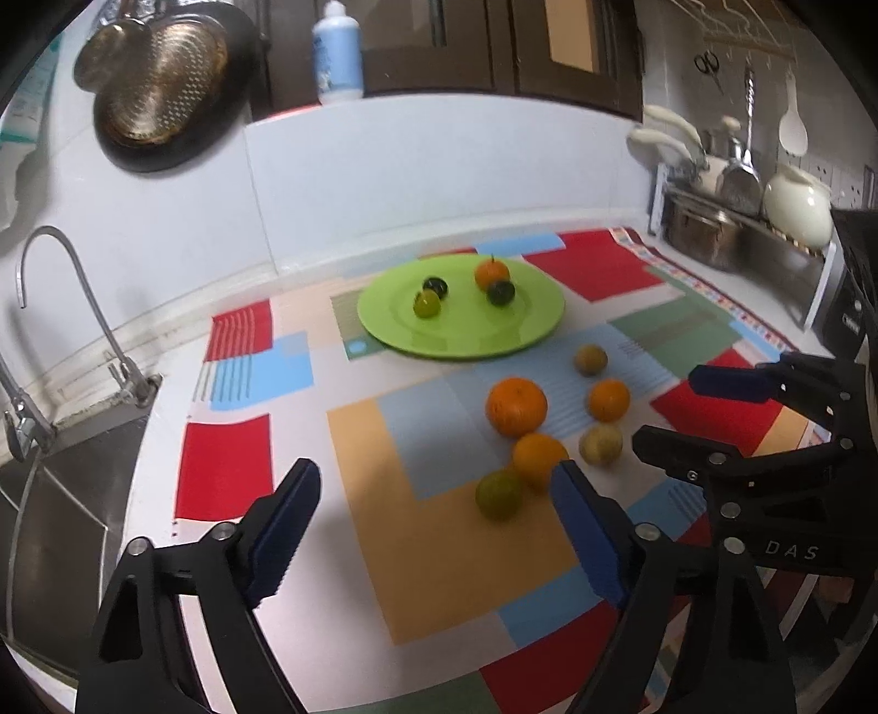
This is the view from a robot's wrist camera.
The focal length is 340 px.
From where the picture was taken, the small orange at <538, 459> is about 7.3 inches away.
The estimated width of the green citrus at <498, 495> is 1.1 inches.
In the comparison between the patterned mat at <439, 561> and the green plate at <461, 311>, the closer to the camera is the patterned mat.
